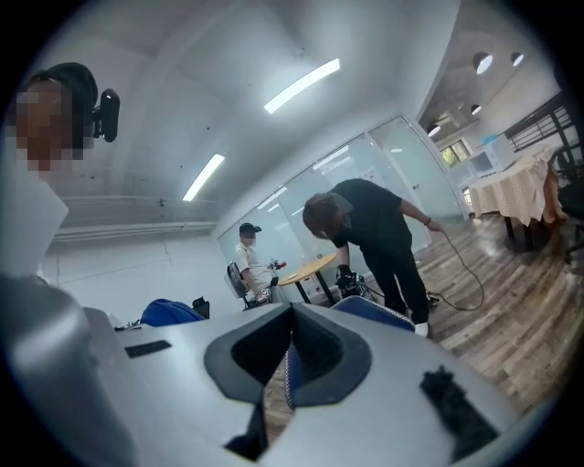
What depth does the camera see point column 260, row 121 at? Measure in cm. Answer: 222.5 cm.
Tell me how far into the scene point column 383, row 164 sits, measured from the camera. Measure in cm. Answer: 206.8 cm.
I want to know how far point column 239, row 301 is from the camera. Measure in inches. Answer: 132.6 in.
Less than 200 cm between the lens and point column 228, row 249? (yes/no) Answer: No.
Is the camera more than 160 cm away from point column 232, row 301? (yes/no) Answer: Yes.
